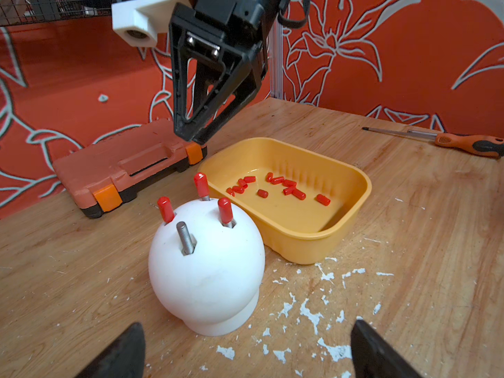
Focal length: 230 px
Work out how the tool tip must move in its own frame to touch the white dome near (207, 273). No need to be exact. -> left 3 cm / down 5 cm / forward 8 cm
